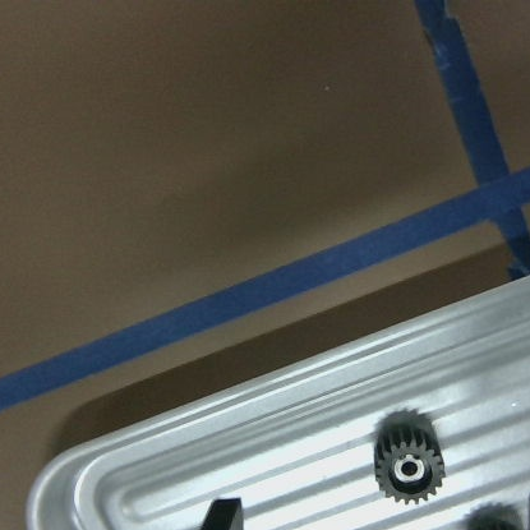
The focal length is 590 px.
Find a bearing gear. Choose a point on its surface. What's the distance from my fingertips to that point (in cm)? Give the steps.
Where the fingertips would meet: pixel (384, 524), depth ≈ 16.0 cm
Bearing gear: pixel (409, 466), depth ≈ 18.5 cm
Ahead = object depth − fingertip depth = 18.5 − 16.0 = 2.5 cm
Right of the fingertips ≈ 0.9 cm
Down from the fingertips ≈ -0.9 cm
Distance = √(ahead² + right² + down²) = √(2.5² + 0.9² + (-0.9)²) = 2.8 cm
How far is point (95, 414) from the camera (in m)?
0.191
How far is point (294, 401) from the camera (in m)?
0.186
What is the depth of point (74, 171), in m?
0.178
